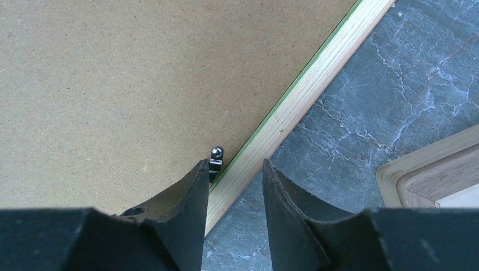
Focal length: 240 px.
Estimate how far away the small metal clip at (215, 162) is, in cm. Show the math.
True size ~ 2.4 cm
Endpoints: (211, 183), (218, 147)
Size in the image = sqrt((218 - 211)**2 + (183 - 147)**2) = 37 px
Depth = focal length * true size / size in the image = 240 * 2.4 / 37 = 15.6 cm
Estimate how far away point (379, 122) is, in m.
0.167
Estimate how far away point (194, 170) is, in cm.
12.1
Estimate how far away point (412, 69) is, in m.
0.162
